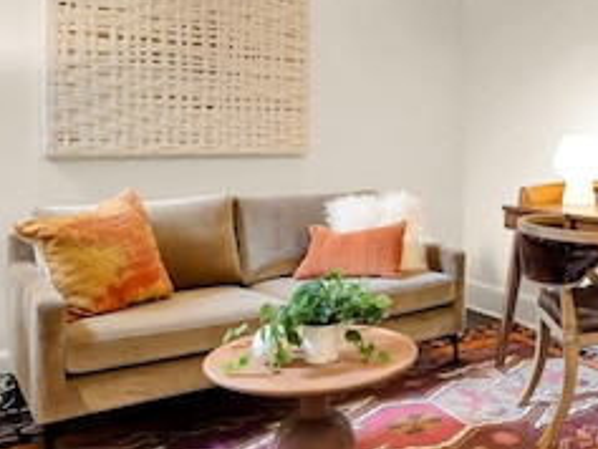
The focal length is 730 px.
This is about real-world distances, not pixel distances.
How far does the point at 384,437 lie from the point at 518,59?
7.77 ft

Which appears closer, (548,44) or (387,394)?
(387,394)

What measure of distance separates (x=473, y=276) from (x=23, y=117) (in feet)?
8.51

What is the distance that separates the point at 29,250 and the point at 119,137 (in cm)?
61

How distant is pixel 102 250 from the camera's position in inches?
119

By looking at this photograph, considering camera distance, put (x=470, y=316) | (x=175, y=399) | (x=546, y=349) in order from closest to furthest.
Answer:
(x=546, y=349) < (x=175, y=399) < (x=470, y=316)

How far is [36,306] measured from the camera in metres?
2.69

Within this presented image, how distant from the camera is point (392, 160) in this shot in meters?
4.37

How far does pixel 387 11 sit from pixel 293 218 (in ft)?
4.79

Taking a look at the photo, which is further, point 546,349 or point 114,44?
point 114,44

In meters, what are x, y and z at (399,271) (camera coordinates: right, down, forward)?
(0.49, 0.22, 3.46)

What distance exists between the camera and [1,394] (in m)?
3.52

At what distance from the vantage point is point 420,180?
4.46 metres

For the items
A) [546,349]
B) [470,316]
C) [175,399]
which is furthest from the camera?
[470,316]

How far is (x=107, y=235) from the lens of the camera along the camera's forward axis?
10.1 feet

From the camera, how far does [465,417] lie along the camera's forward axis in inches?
112

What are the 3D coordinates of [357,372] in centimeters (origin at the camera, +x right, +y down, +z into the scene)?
(20, 45, 231)

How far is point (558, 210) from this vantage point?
3135 mm

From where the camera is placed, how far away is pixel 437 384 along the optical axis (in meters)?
3.24

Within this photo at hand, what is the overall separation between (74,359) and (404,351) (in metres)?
1.09

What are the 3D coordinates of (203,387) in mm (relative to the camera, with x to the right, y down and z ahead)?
(-310, 585, 2938)

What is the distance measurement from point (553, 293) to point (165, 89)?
211 centimetres
